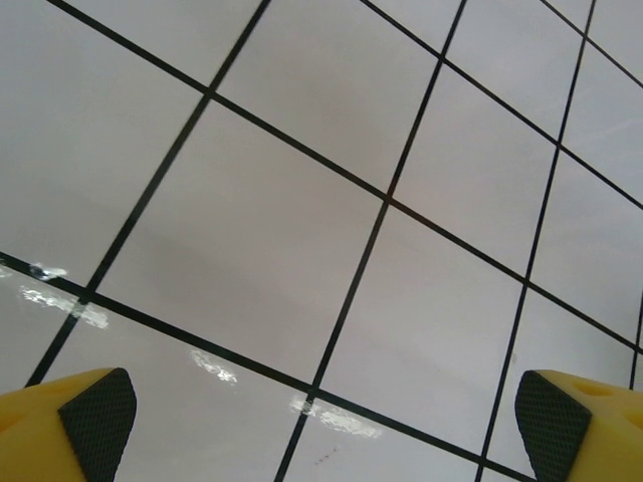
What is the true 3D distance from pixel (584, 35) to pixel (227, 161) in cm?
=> 28.7
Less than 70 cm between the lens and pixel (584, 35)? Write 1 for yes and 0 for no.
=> 1
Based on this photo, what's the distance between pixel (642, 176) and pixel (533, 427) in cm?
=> 28.9
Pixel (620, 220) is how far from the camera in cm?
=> 27.0
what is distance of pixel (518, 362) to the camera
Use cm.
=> 21.8
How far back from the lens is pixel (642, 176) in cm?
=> 28.7
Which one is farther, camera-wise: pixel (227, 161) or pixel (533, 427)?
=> pixel (227, 161)
